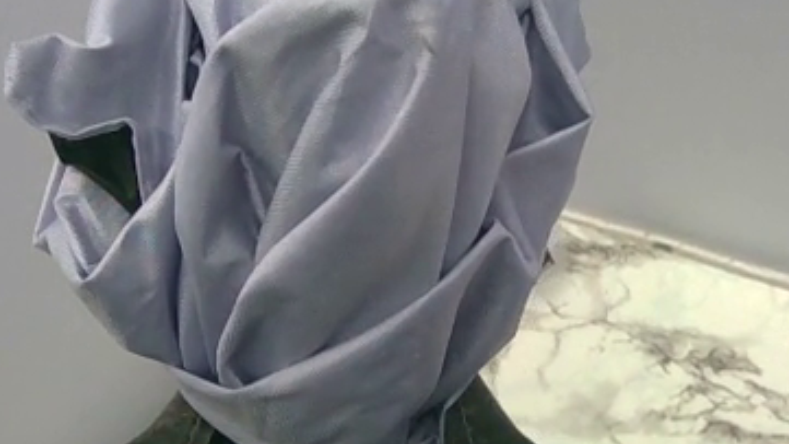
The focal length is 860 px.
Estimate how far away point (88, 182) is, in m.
0.11
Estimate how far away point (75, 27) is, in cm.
72.3
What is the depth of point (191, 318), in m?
0.10
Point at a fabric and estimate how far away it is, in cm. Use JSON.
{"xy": [335, 66], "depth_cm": 9.3}
